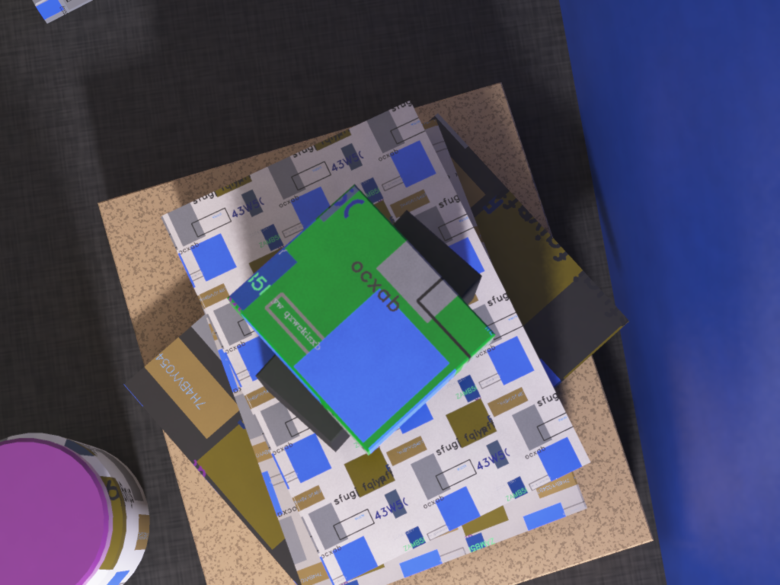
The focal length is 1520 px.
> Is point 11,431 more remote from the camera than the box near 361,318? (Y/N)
Y.
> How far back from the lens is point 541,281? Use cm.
78.9 centimeters.
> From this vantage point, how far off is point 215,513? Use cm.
78.4 centimeters.
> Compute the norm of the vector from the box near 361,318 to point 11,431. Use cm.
29.3 centimeters.
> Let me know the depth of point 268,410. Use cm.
71.6 centimeters.
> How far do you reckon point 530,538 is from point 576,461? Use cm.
8.6 centimeters.
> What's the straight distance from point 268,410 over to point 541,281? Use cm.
16.6 centimeters.
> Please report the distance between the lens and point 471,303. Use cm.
72.4 centimeters.
